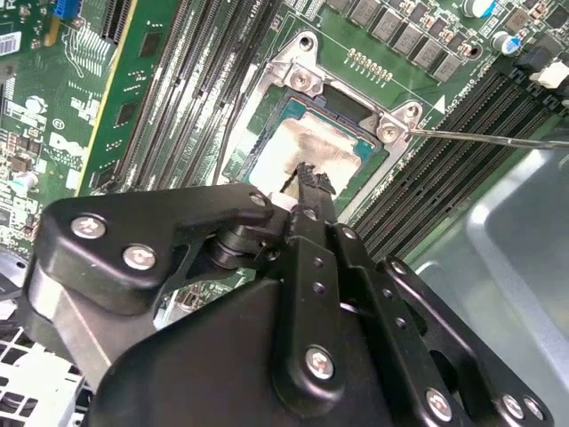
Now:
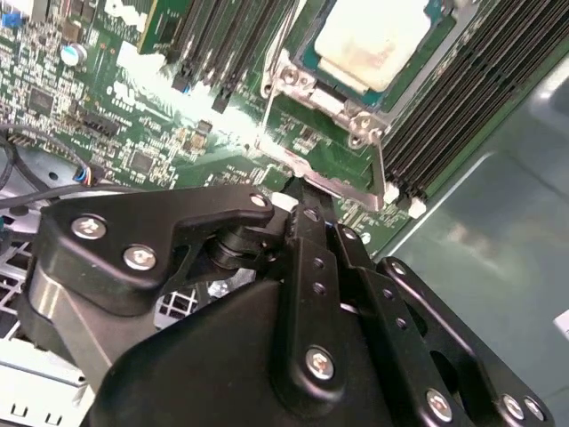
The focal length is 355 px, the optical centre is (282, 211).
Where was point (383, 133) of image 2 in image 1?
hidden
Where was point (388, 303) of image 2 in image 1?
on the gripper
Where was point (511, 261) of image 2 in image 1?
hidden
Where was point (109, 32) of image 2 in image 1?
[57, 161]
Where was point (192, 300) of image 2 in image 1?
hidden
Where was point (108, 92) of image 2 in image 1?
hidden
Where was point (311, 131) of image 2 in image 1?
hidden
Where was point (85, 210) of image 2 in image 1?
on the gripper
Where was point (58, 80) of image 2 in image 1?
[12, 198]
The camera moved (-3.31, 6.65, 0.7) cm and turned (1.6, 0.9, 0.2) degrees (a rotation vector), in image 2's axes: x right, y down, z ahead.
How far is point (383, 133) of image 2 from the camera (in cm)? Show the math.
Same point in image 1: hidden, so can't triangulate
Depth by eye ≈ 19.4 cm
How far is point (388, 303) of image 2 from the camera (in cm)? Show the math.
Same point in image 1: it moves with the camera, so can't triangulate
Depth by eye ≈ 9.0 cm
